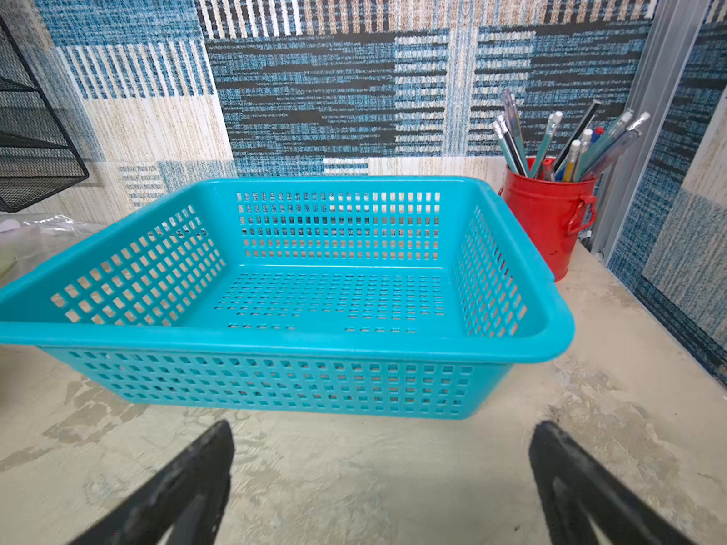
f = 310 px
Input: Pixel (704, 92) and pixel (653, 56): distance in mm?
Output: 78 millimeters
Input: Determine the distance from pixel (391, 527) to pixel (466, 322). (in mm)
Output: 166 millimeters
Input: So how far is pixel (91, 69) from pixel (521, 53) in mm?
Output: 592 millimeters
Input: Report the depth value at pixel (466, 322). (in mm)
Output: 289 millimeters
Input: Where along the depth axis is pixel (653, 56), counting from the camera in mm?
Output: 331 millimeters
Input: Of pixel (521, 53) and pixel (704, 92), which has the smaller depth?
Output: Pixel (704, 92)
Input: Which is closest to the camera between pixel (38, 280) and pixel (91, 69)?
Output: Pixel (38, 280)
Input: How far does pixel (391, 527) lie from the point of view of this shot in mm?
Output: 183 millimeters
